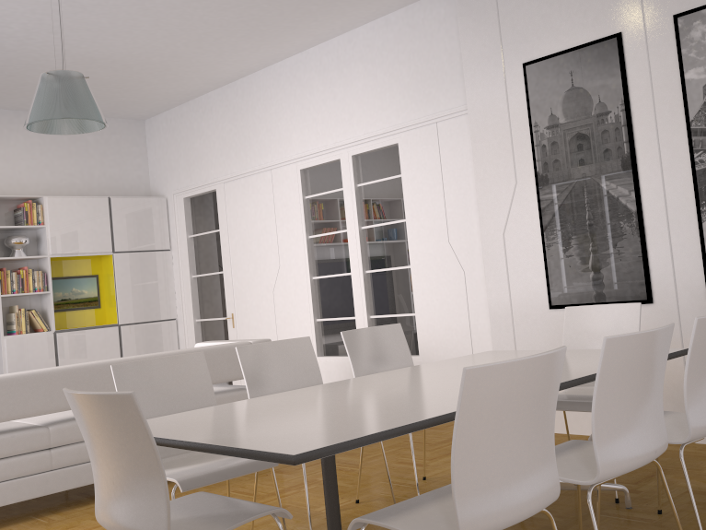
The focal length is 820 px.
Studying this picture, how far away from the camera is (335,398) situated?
3.33 metres

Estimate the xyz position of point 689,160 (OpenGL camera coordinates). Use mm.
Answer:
(2082, 643, -4982)

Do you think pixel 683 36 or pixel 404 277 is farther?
pixel 404 277

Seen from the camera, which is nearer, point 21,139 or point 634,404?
point 634,404

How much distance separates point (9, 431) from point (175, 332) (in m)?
5.00

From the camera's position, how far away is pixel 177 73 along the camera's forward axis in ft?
27.1

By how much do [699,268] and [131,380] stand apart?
3411mm

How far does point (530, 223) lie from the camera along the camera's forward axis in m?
5.87

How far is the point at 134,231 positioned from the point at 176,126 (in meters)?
1.33

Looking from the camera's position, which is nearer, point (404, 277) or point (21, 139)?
point (404, 277)

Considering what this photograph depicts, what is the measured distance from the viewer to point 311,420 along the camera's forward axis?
2.82 m

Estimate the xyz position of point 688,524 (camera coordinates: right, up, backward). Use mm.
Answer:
(1455, -1126, -3552)

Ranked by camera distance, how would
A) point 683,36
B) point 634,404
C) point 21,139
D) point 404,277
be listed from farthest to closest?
point 21,139 → point 404,277 → point 683,36 → point 634,404

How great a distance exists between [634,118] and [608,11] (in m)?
0.74

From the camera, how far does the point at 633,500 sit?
3986 millimetres

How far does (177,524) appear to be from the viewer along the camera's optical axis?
8.74 ft

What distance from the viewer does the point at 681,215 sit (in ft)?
16.5

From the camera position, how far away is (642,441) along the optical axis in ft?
9.13

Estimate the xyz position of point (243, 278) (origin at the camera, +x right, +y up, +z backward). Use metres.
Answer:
(-1.18, -0.15, -8.82)

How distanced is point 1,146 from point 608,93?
6.67 m

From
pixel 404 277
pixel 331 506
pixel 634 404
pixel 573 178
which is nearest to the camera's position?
pixel 634 404

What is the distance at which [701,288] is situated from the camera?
497cm

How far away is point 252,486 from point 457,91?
11.2 ft
